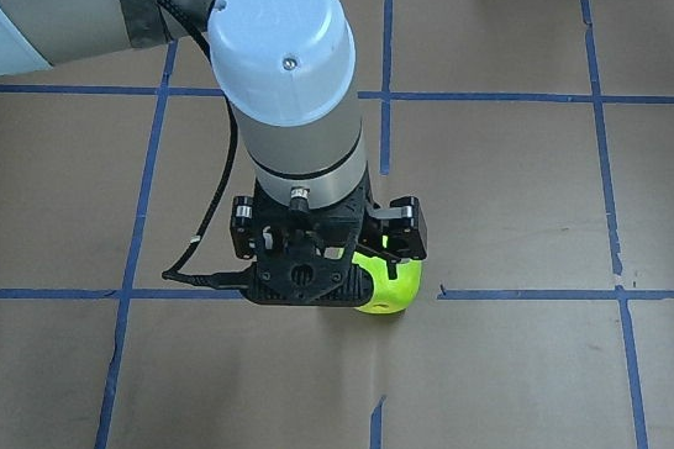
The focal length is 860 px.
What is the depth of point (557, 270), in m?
0.87
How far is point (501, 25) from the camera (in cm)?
103.2
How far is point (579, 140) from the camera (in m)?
0.95
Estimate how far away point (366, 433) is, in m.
0.78
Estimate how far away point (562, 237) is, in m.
0.90
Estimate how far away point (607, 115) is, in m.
0.98
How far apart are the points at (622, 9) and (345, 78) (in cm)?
63.9
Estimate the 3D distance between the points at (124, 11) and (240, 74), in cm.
10.9
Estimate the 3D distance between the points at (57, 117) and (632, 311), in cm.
64.8
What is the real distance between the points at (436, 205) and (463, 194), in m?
0.03
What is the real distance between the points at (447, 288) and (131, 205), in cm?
33.8
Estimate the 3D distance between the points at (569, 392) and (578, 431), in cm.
3.5
